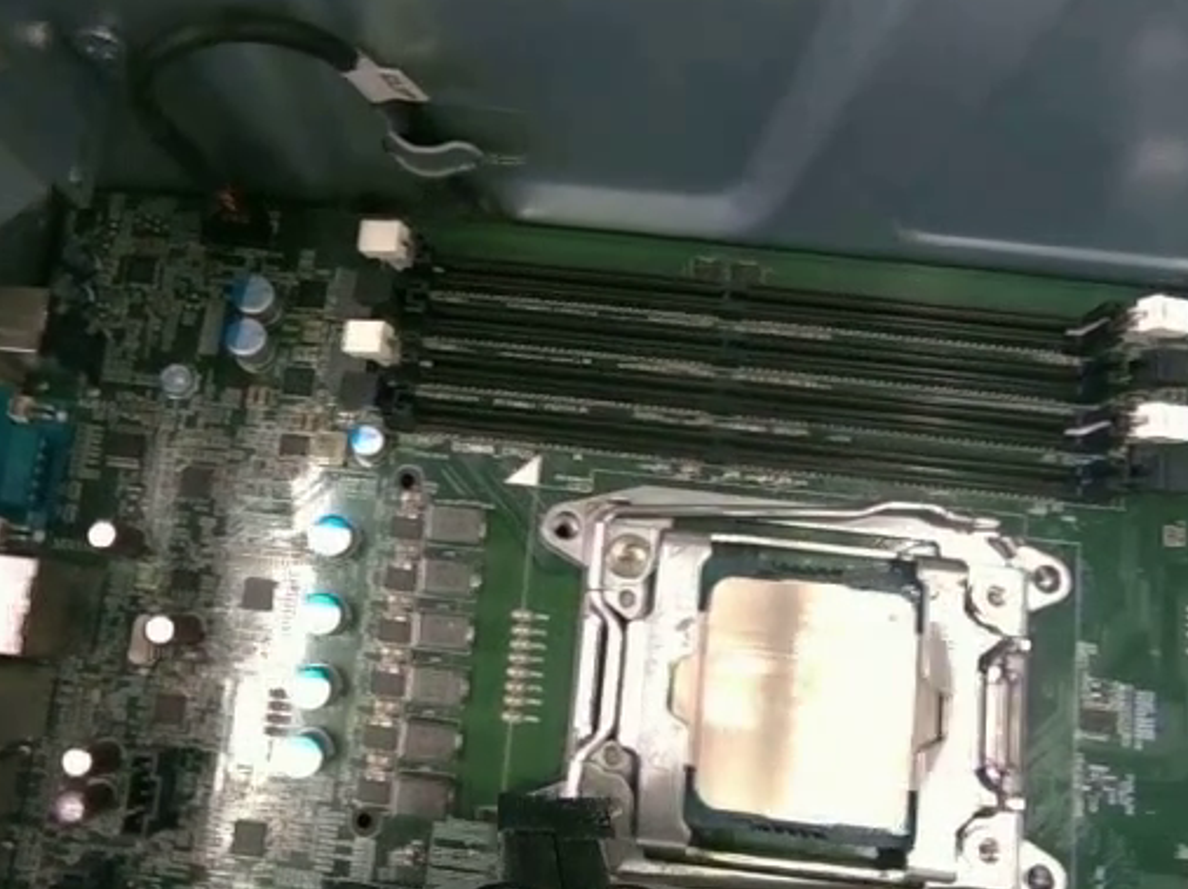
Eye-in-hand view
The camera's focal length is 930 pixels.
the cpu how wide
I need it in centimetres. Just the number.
4.4
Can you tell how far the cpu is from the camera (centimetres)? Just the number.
17.2
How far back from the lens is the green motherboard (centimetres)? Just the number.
18.1
